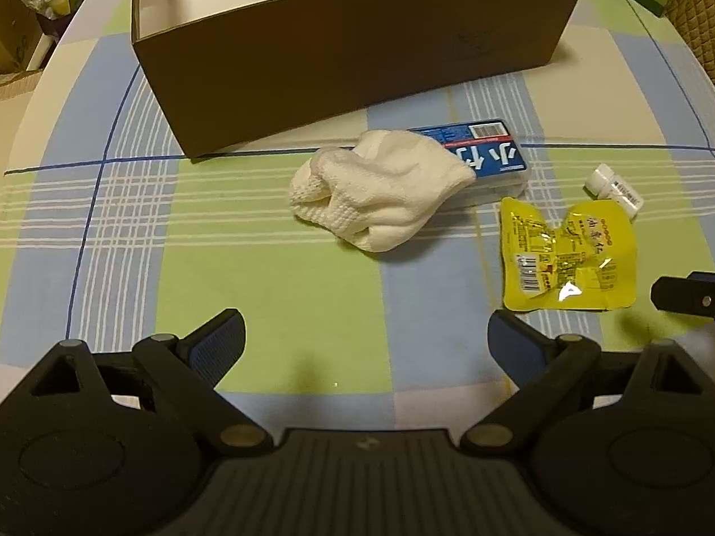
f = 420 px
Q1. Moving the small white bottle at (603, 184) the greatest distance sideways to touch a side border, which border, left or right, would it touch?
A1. Left.

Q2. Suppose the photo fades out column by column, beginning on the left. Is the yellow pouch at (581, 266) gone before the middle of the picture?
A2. No.

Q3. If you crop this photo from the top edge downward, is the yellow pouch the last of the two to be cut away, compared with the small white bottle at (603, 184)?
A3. Yes.

